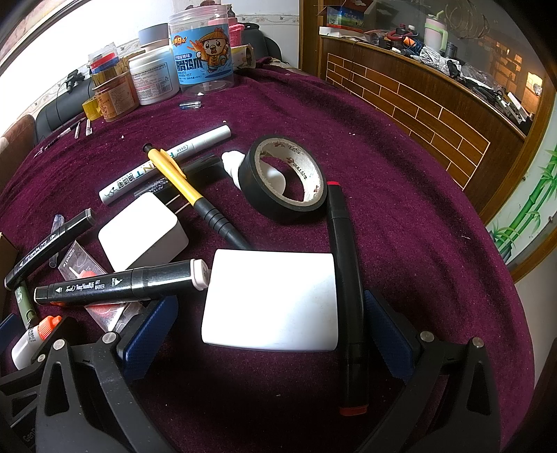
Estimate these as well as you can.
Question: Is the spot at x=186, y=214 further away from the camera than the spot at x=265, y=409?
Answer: Yes.

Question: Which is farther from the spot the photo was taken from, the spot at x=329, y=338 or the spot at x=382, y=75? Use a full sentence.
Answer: For the spot at x=329, y=338 versus the spot at x=382, y=75, the deeper object is the spot at x=382, y=75.

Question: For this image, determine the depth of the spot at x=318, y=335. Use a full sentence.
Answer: The spot at x=318, y=335 appears at a camera distance of 75 mm.

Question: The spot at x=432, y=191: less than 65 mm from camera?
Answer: No.

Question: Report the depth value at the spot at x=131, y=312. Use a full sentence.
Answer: Along the camera's viewing axis, the spot at x=131, y=312 is 94 mm out.

